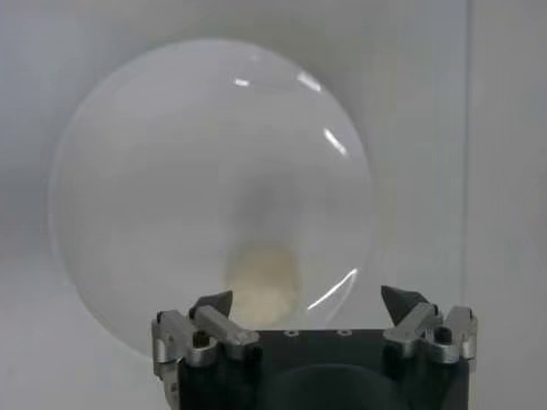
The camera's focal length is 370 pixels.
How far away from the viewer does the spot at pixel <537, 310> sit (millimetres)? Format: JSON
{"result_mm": 527}
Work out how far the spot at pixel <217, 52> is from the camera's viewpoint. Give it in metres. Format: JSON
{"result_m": 0.354}
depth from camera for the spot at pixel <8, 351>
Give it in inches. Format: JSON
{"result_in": 12.4}
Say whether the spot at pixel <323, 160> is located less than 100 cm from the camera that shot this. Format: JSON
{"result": true}
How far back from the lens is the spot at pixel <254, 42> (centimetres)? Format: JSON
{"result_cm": 38.8}
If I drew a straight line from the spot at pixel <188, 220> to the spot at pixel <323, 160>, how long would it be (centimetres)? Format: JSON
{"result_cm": 15.7}
